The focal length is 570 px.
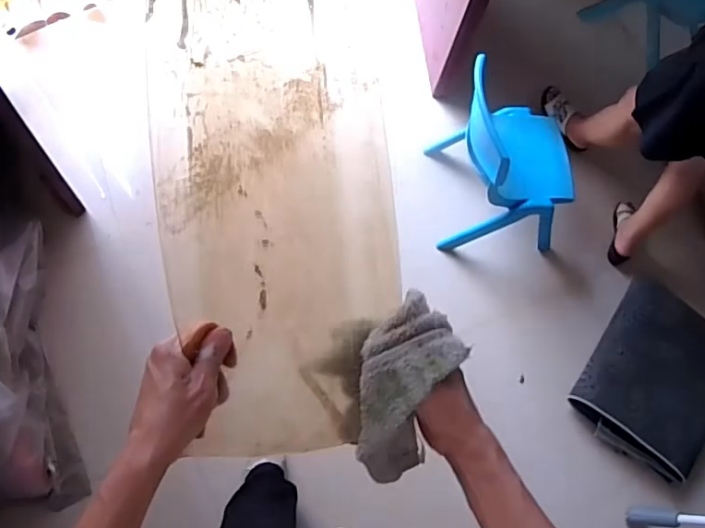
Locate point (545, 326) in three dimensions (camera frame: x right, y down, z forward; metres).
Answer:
(0.556, 0.177, 1.568)

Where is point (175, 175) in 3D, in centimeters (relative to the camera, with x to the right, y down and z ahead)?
(-13.3, -6.8, 41.1)

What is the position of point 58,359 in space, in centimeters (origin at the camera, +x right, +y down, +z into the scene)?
(-79.9, 25.2, 138.6)

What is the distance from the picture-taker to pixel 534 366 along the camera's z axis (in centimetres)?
153.0

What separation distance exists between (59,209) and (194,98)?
4.049 ft

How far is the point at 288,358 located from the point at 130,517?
6.90 inches

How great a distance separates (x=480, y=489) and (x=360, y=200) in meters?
0.255

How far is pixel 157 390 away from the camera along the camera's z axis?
15.65 inches

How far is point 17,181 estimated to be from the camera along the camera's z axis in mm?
1380

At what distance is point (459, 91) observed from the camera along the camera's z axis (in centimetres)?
169.9

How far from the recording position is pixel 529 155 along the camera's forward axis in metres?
1.431

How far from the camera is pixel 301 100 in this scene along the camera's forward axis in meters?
0.456

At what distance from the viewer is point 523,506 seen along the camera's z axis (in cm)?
40.2

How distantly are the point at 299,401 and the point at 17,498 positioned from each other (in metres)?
1.208

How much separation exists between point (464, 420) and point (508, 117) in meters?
1.205

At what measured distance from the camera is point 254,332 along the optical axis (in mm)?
450

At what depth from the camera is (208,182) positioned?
43.1cm

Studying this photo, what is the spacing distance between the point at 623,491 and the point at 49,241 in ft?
5.944
